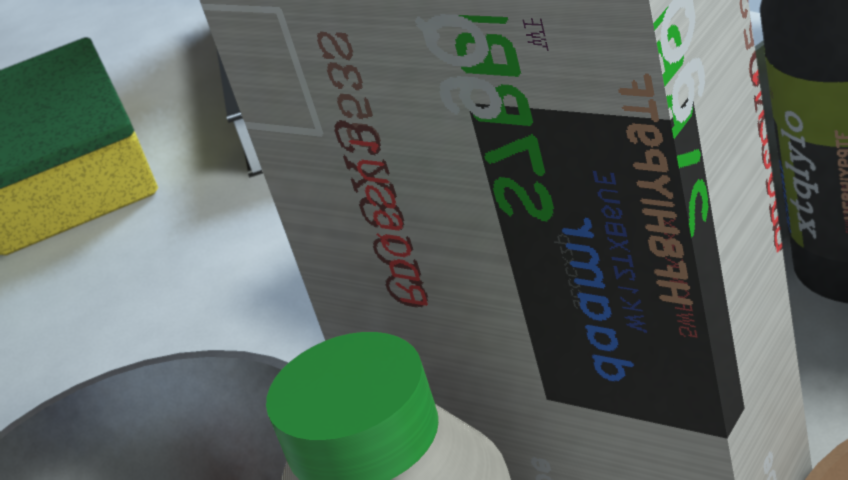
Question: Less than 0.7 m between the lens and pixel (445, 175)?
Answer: yes

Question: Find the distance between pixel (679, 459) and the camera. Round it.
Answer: roughly 0.29 m

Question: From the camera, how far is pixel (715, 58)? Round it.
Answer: roughly 0.25 m

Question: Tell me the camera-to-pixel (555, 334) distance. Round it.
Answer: roughly 0.29 m

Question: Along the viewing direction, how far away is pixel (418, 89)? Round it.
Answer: roughly 0.27 m

